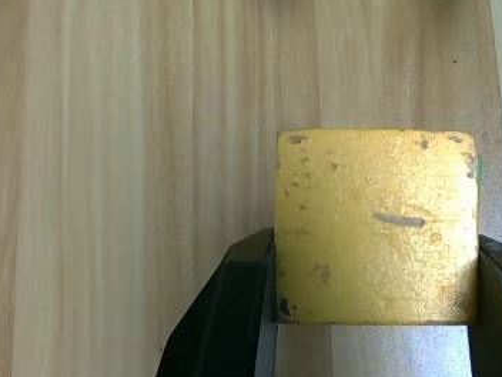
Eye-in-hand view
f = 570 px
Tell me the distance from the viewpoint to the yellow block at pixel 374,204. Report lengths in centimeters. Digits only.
11.1
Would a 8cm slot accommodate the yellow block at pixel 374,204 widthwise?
yep
